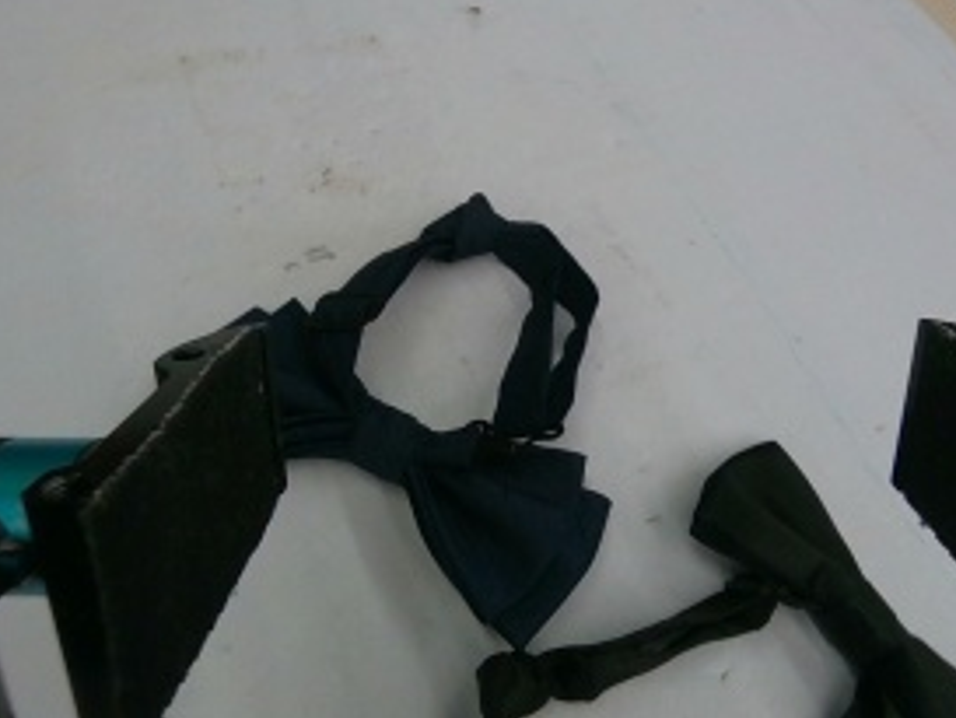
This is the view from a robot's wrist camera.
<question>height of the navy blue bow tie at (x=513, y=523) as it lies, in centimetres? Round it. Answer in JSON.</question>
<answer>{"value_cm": 2}</answer>
